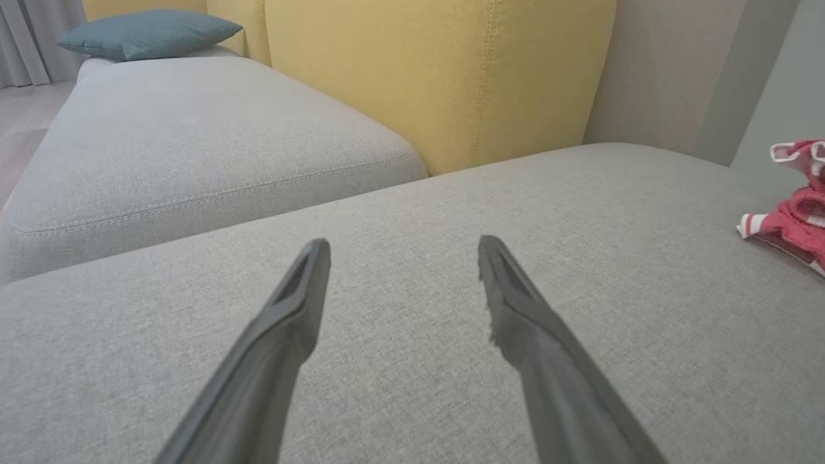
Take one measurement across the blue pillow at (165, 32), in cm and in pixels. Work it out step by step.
Actual size ≈ 67.2 cm
Edge pixels: (57, 42), (241, 26)
Apparent size = √((241 − 57)² + (42 − 26)²) = 185 px
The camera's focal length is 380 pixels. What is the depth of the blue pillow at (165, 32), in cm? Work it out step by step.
Distance from the camera = focal length × actual size / apparent size = 380 × 67.2 / 185 = 138.0 cm
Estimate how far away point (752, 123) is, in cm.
69.9
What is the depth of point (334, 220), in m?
0.322
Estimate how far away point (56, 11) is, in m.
2.522
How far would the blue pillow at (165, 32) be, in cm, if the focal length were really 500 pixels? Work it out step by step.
Distance from the camera = focal length × actual size / apparent size = 500 × 67.2 / 185 = 181.6 cm
